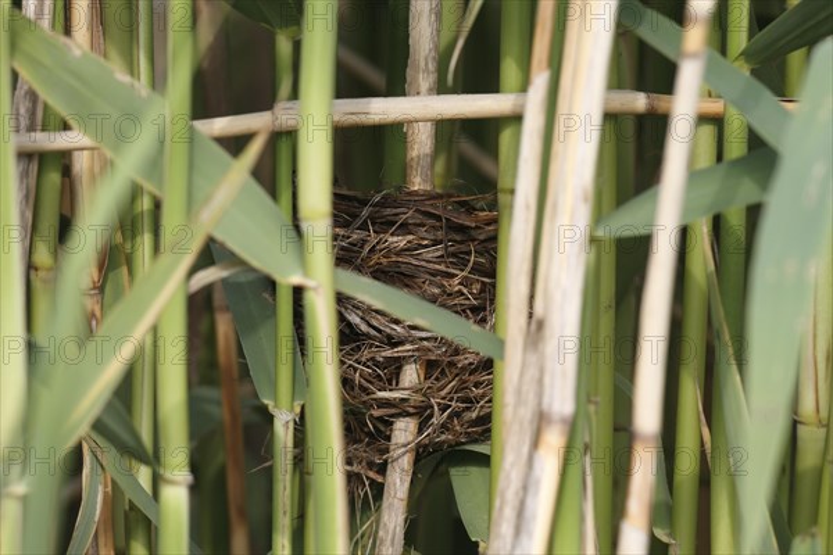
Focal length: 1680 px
So how far away from us is the green reed stem near [812, 403] in this picture? A rough figure will do. About 676 mm from the camera.
Could you estimate how far the reed leaf near [251, 201] is from the camera? A rough figure will do. It's about 539 mm away.
Work out how far the woven nest near [383, 343] is from the camera's viewpoint. A rough figure will do. Its depth is about 735 mm.
the camera and pixel [52, 437] more than 1000 mm apart? (Y/N) N
What's the distance between the woven nest near [383, 343] and the bamboo-like cane near [385, 113]? A rough figure will do. About 118 mm.
